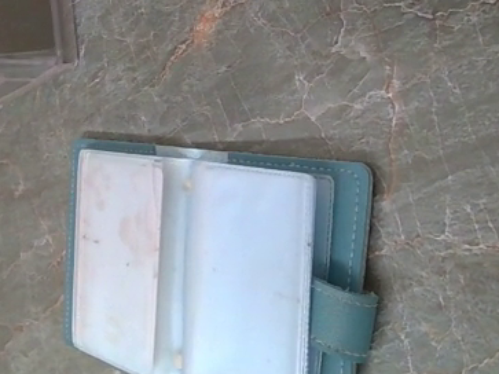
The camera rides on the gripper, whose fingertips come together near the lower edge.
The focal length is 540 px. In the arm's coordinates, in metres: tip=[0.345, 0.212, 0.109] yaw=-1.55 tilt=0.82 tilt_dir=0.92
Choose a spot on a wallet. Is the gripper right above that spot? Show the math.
Wallet: at (338, 239)
Going straight down, the gripper lands at: (428, 286)
Error right in the image ≈ -0.027 m
Error up in the image ≈ 0.014 m
Image right, in the arm's axes = (cos(yaw), sin(yaw)) = (cos(-1.55), sin(-1.55)) = (0.021, -1.000)
Image up, in the arm's axes = (-sin(yaw), cos(yaw)) = (1.000, 0.021)
Move = error right · image right + error up · image up = -0.027 · (0.021, -1.000) + 0.014 · (1.000, 0.021) = (0.013, 0.027) m
New position = tip + move = (0.345, 0.212) + (0.013, 0.027) = (0.358, 0.239) m
Length of the move = √(0.013² + 0.027²) = 0.030 m
Lined up (within 0.02 m)? 0.030 ≥ 0.02, so no
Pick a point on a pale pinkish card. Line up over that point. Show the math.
Pale pinkish card: at (118, 253)
Going straight down, the gripper lands at: (428, 286)
Error right in the image ≈ -0.131 m
Error up in the image ≈ 0.000 m
Image right, in the arm's axes = (cos(yaw), sin(yaw)) = (cos(-1.55), sin(-1.55)) = (0.021, -1.000)
Image up, in the arm's axes = (-sin(yaw), cos(yaw)) = (1.000, 0.021)
Move = error right · image right + error up · image up = -0.131 · (0.021, -1.000) + 0.000 · (1.000, 0.021) = (-0.003, 0.131) m
New position = tip + move = (0.345, 0.212) + (-0.003, 0.131) = (0.342, 0.343) m
Length of the move = √((-0.003)² + 0.131²) = 0.131 m
Already lined up (within 0.02 m)? 0.131 ≥ 0.02, so no
